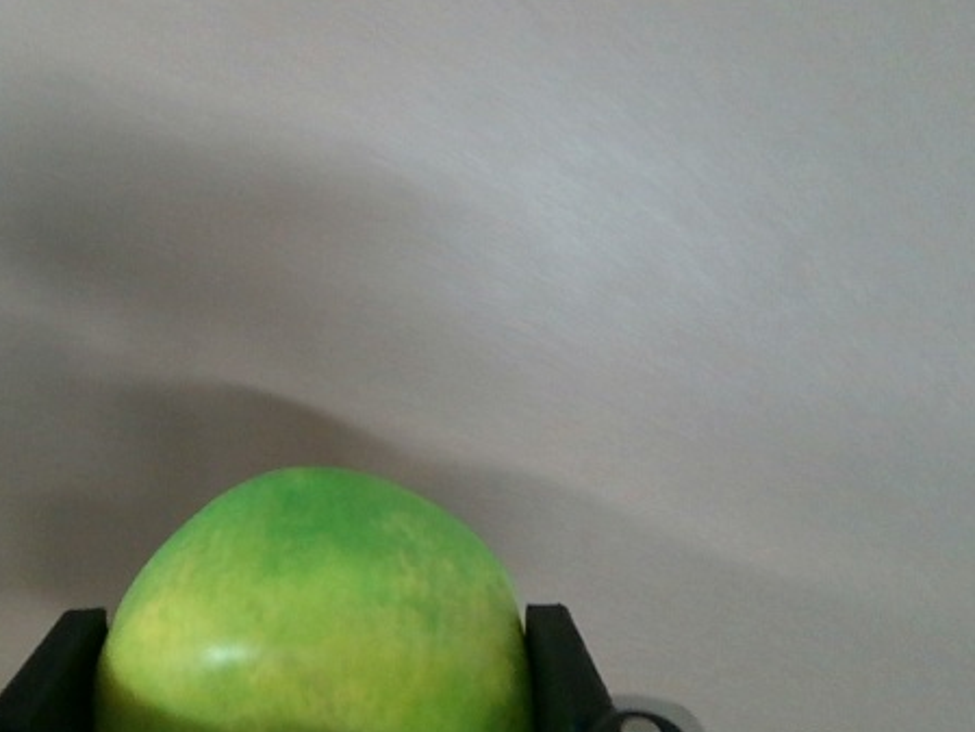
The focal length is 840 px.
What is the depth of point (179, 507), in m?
0.232
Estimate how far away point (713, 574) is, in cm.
23.6
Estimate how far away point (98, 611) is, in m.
0.150
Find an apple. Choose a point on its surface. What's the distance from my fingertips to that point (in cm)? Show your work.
Where the fingertips would meet: at (316, 633), depth ≈ 16.4 cm
Apple: at (315, 680), depth ≈ 12.2 cm
Forward = object depth - fingertip depth = 12.2 - 16.4 = -4.2 cm
Right of the fingertips ≈ 0.3 cm
Down from the fingertips ≈ -0.8 cm
Total distance = sqrt(forward^2 + right^2 + down^2) = sqrt((-4.2)^2 + 0.3^2 + (-0.8)^2) = 4.3 cm
